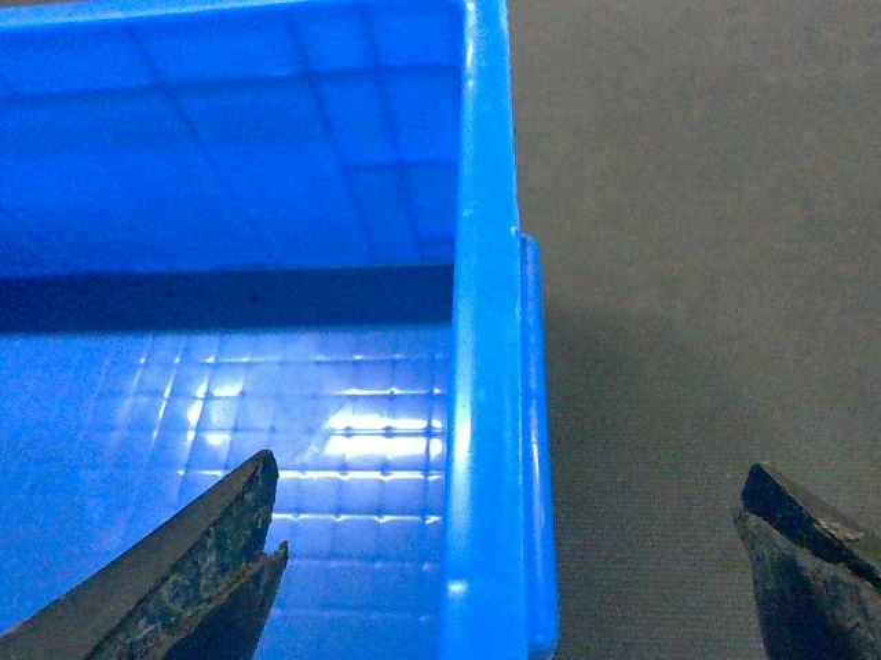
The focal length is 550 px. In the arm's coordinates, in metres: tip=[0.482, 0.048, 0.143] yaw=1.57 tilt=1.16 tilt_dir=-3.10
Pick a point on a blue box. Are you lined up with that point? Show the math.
Blue box: at (264, 248)
Going straight down, the gripper lands at: (499, 474)
Offset right in the image ≈ -0.135 m
Offset up in the image ≈ 0.198 m
Image right, in the arm's axes = (cos(yaw), sin(yaw)) = (cos(1.57), sin(1.57)) = (0.001, 1.000)
Image up, in the arm's axes = (-sin(yaw), cos(yaw)) = (-1.000, 0.001)
Move = offset right · image right + offset up · image up = -0.135 · (0.001, 1.000) + 0.198 · (-1.000, 0.001) = (-0.198, -0.135) m
Target = tip + move = (0.482, 0.048) + (-0.198, -0.135) = (0.284, -0.087) m
Distance to move = √((-0.198)² + (-0.135)²) = 0.240 m
Lined up (within 0.02 m)? 0.240 ≥ 0.02, so no
